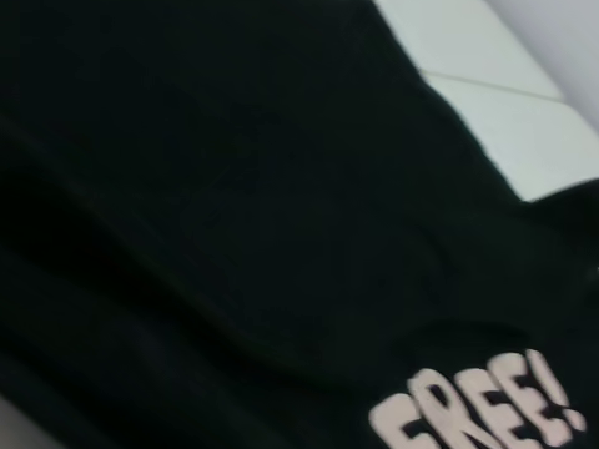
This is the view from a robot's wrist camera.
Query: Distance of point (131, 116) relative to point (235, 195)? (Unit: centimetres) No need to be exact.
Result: 6 cm.
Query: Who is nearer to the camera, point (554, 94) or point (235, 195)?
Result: Point (235, 195).
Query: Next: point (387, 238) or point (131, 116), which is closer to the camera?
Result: Point (131, 116).
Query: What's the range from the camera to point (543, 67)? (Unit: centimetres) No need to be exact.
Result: 100 cm.
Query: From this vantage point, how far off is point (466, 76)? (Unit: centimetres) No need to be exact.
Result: 76 cm.
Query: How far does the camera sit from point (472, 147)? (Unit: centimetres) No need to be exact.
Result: 58 cm.
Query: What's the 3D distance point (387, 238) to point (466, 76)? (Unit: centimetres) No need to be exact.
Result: 39 cm.
